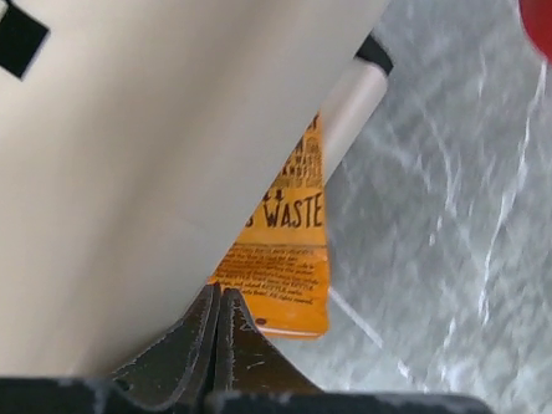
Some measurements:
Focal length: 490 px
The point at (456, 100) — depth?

approx. 31.8 cm

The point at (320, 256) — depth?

approx. 26.4 cm

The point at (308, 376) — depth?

approx. 31.4 cm

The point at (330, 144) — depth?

approx. 29.7 cm

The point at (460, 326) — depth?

approx. 30.9 cm

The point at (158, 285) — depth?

approx. 13.4 cm

